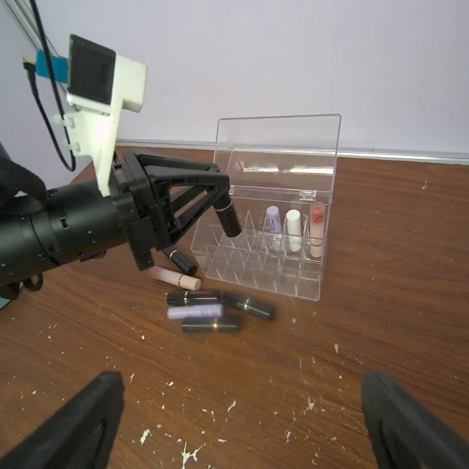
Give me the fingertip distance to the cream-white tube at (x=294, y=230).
around 29.3 cm

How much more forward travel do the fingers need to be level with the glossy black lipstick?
around 19.9 cm

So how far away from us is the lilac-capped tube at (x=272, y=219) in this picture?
around 37.2 cm

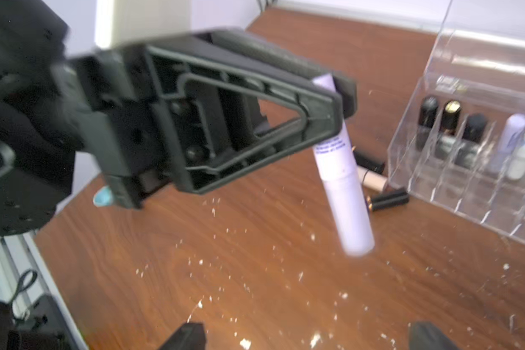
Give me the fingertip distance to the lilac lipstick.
around 6.7 cm

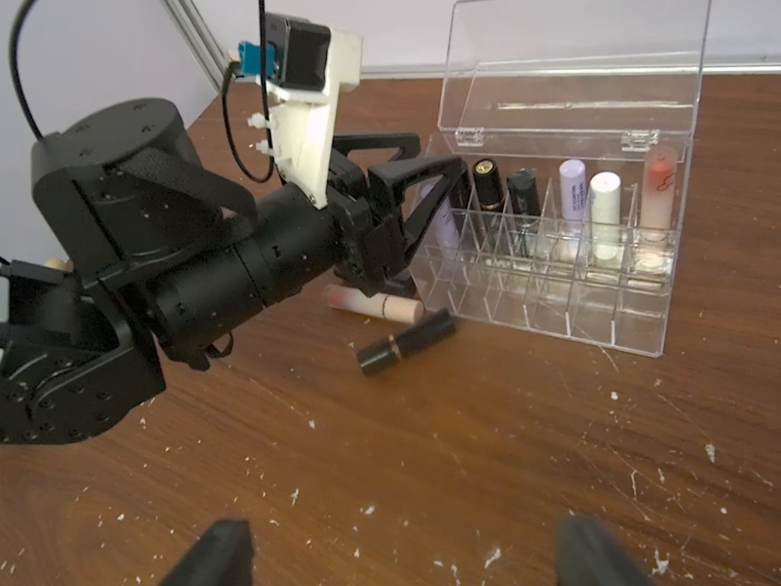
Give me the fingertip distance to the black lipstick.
around 29.9 cm

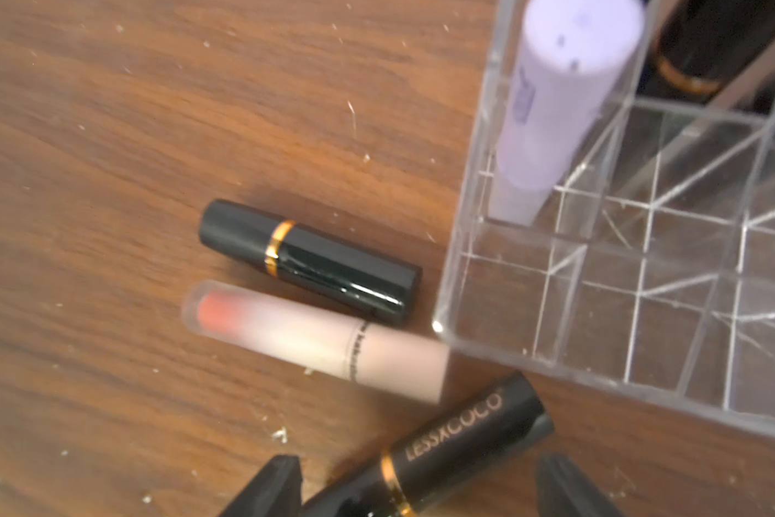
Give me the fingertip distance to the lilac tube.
around 9.0 cm

